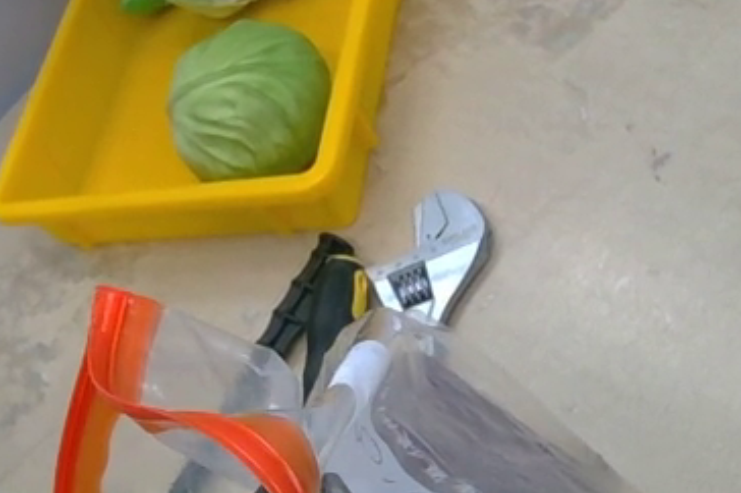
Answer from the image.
- the pale-green cabbage at (251,84) - width: 3.5 inches
- the pale-green cabbage at (251,84) distance from lens: 18.9 inches
- the yellow tray at (149,198) distance from viewpoint: 19.6 inches
